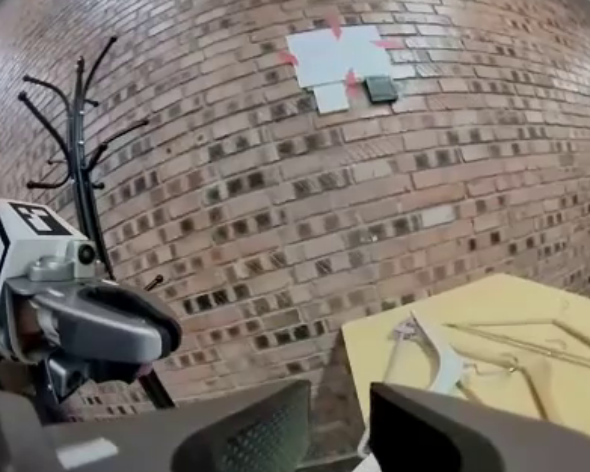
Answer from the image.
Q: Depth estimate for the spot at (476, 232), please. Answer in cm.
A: Maybe 61.5 cm.
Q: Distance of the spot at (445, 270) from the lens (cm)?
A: Roughly 63.0 cm.
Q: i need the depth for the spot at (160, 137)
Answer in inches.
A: Maybe 27.5 in.
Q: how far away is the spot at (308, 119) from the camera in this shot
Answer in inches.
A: Roughly 25.8 in.
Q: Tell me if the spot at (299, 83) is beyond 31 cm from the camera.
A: Yes.
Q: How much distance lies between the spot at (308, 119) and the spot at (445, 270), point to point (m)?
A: That's roughly 0.633 m.
